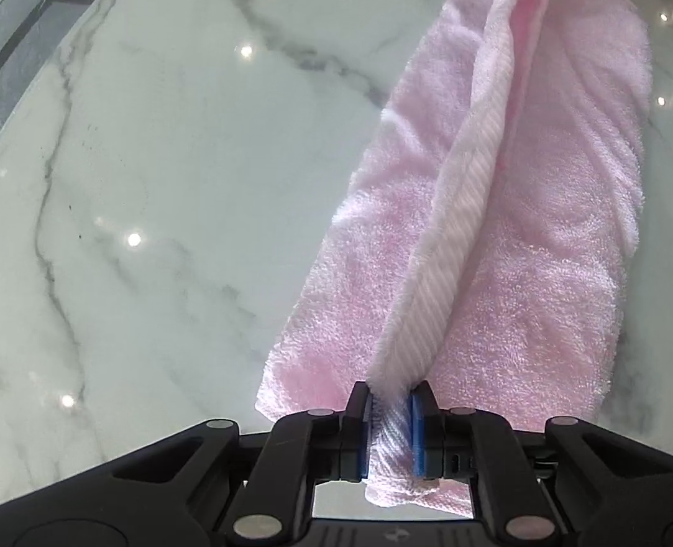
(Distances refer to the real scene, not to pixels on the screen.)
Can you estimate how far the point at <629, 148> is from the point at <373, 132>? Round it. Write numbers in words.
six inches
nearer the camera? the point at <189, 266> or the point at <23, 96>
the point at <189, 266>
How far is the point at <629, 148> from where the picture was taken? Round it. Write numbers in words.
nine inches
